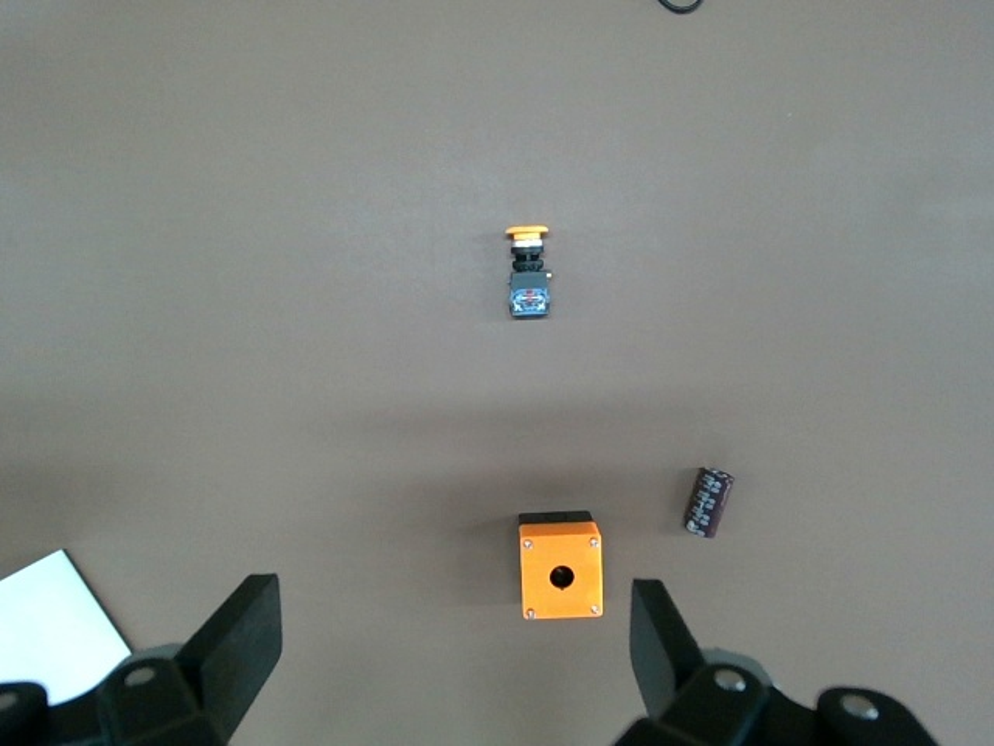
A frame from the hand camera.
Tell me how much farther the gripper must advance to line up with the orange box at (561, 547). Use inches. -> 14.0 inches
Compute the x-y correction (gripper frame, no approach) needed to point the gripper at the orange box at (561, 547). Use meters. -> right by 0.068 meters, down by 0.136 meters
